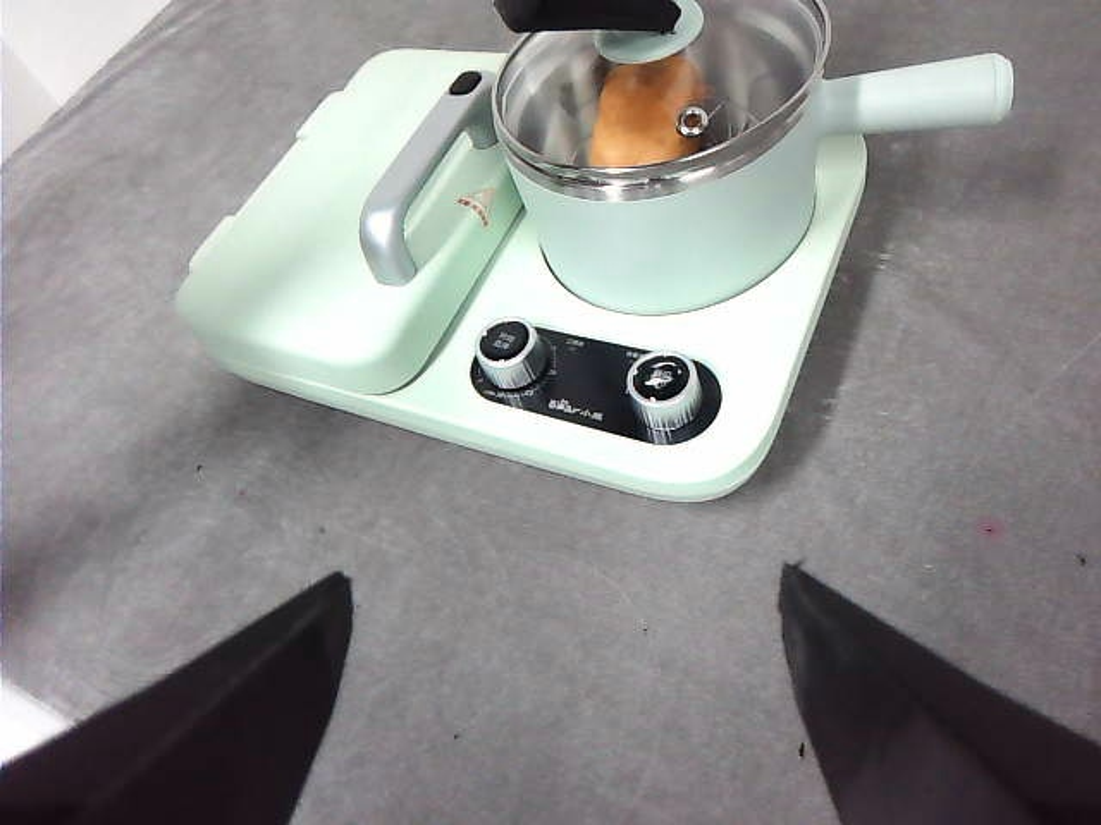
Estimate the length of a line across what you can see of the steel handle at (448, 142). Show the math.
Actual size ≈ 13.0 cm
Edges: (372, 269), (490, 73)
Size in the image = √((490 − 372)² + (269 − 73)²) = 229 px
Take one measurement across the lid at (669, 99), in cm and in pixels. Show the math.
Actual size ≈ 15.0 cm
Edges: (494, 99), (805, 99)
Size in the image = 805 − 494 = 311 px
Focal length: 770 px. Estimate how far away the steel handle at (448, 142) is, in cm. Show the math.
Distance from the camera = focal length × actual size ÷ size in the image = 770 × 13.0 ÷ 229 = 43.7 cm
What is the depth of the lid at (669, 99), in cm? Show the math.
Distance from the camera = focal length × actual size ÷ size in the image = 770 × 15.0 ÷ 311 = 37.1 cm
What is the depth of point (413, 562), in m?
0.421
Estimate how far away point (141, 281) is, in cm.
62.5
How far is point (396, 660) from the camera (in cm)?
39.3
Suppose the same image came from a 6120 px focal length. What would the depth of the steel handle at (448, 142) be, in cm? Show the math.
Distance from the camera = focal length × actual size ÷ size in the image = 6120 × 13.0 ÷ 229 = 347.4 cm
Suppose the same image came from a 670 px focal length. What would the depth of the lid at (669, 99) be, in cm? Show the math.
Distance from the camera = focal length × actual size ÷ size in the image = 670 × 15.0 ÷ 311 = 32.3 cm
